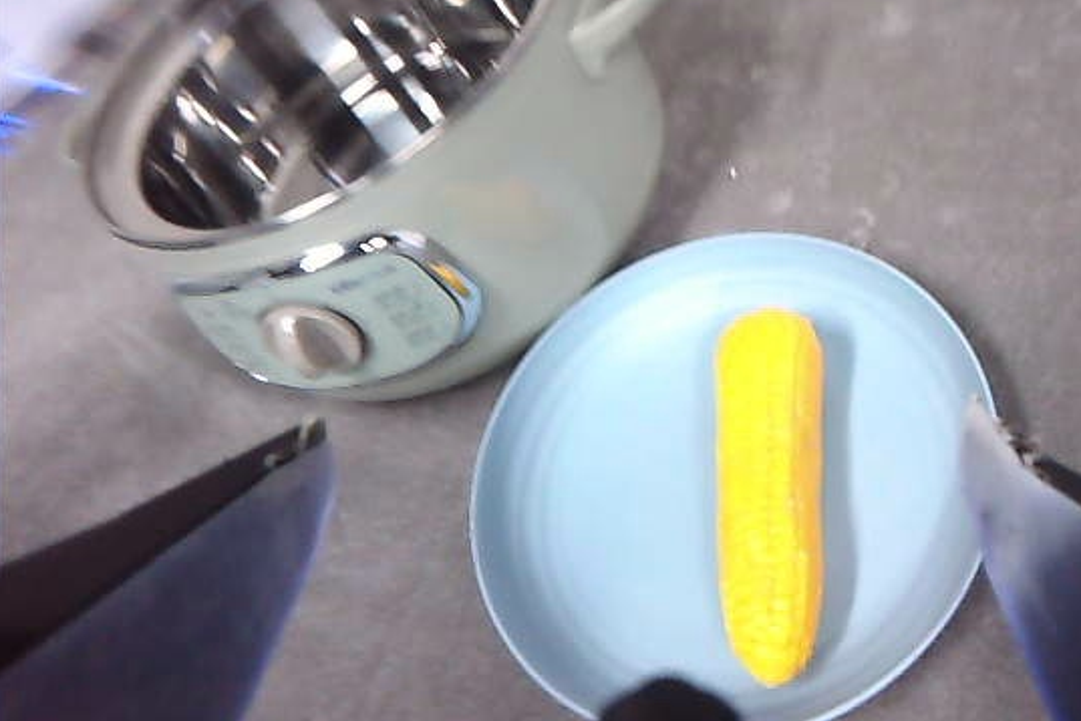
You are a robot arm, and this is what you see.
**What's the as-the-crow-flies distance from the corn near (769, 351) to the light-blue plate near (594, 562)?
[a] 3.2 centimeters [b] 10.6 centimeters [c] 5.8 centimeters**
b

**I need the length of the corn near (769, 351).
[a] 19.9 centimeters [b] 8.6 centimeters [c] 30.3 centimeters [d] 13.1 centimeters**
d

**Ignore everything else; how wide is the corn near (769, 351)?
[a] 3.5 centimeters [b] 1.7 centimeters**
a

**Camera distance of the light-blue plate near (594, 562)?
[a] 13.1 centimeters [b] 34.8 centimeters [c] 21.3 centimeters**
b

